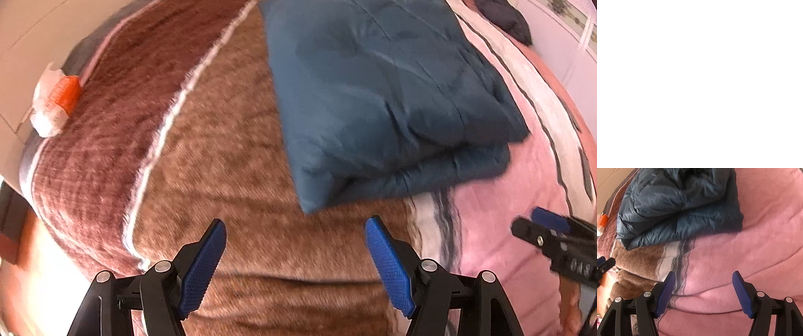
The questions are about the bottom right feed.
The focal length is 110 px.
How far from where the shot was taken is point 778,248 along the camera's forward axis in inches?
5.27

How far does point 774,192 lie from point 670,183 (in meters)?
0.217

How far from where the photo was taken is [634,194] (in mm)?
140

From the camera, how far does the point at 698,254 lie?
0.604 ft

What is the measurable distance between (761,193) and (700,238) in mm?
167

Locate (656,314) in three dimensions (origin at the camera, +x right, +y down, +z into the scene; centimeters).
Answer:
(-3.2, 4.5, 6.2)

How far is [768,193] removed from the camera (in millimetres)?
172

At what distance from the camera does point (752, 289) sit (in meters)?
0.079

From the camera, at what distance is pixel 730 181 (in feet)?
0.460

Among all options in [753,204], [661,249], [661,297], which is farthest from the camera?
[661,249]

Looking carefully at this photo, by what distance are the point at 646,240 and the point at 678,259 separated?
7.6 centimetres

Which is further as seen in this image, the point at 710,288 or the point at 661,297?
the point at 710,288

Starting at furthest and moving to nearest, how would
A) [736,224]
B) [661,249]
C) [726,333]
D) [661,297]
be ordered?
[661,249]
[736,224]
[726,333]
[661,297]

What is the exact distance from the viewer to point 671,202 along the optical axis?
114 millimetres

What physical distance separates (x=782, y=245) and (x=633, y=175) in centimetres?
103.3

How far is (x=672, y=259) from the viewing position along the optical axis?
0.198 meters

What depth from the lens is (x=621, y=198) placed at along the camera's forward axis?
492 millimetres

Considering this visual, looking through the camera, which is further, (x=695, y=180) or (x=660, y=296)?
(x=695, y=180)

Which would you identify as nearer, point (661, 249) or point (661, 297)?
point (661, 297)

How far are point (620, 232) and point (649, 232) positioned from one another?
0.069 meters

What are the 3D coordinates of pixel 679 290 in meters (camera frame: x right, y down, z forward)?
(-0.038, 0.069, 0.180)

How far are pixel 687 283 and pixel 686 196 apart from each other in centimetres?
13.4

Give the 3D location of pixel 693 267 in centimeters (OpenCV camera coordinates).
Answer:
(-1.0, 2.7, 17.8)
